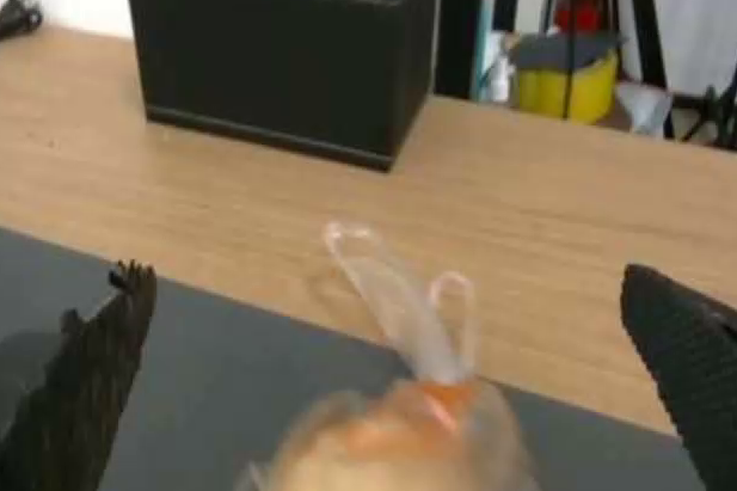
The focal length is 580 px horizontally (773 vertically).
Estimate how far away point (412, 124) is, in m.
0.402
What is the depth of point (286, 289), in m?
0.292
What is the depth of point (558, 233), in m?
0.325
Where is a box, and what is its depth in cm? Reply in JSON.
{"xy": [283, 32], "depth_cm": 37.0}
